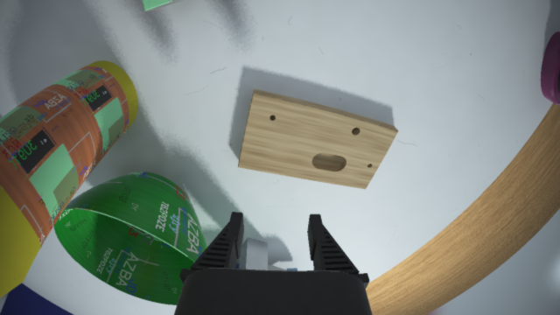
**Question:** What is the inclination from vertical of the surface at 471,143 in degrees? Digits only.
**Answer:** 90

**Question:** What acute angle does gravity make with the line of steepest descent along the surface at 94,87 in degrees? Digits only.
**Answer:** 0

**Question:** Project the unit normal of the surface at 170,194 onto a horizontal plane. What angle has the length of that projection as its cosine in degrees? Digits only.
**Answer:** 26

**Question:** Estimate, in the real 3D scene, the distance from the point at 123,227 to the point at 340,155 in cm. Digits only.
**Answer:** 24

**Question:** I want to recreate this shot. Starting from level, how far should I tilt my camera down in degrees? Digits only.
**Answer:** 55

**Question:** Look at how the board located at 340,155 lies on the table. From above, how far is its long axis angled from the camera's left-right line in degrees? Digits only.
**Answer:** 15

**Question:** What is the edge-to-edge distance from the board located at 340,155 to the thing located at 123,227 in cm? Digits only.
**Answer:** 5

